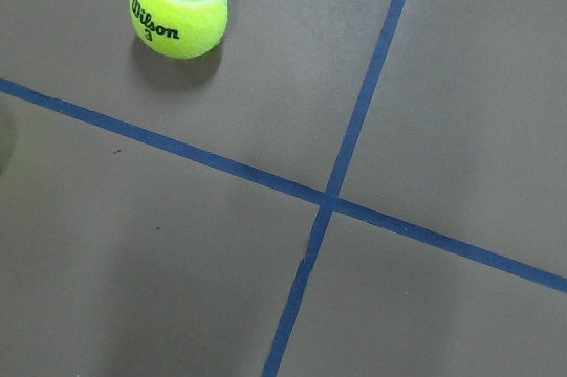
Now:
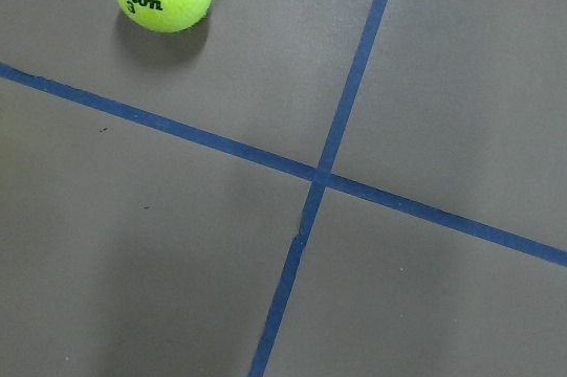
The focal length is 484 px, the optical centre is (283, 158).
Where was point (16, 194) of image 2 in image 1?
[31, 213]
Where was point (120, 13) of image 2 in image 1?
[136, 38]
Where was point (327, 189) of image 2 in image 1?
[334, 213]
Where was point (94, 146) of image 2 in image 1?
[108, 167]
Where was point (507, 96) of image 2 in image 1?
[510, 126]
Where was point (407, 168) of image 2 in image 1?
[412, 194]
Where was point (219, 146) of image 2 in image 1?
[230, 169]
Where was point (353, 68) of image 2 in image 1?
[361, 96]
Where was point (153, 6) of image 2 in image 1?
[170, 35]
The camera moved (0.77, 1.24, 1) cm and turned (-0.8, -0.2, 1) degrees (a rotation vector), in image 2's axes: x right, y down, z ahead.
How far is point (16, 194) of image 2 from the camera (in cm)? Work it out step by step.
In image 1: (31, 213)
Lens distortion: small
With the camera's turn undone = (31, 213) rotated by (0.8, 0.2, -1) degrees = (34, 210)
Shift in x = 34 - 16 = 18 px
Pixels from centre = 34 - 283 = -249 px
Depth = (focal length * move right - pixels from centre * move ahead) / shift = (484 * 0.77 - (-249) * 1) / 18 = (372.68 - (-249)) / 18 = 621.68 / 18 = 34.5 cm
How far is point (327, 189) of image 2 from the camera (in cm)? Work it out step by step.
In image 1: (334, 213)
Lens distortion: small
With the camera's turn undone = (334, 213) rotated by (0.8, 0.2, -1) degrees = (337, 205)
Shift in y = 205 - 189 = 16 px
Pixels from centre = 205 - 158 = 47 px
Depth = (focal length * move down - pixels from centre * move ahead) / shift = (484 * 1.24 - 47 * 1) / 16 = (600.16 - 47) / 16 = 553.16 / 16 = 34.6 cm
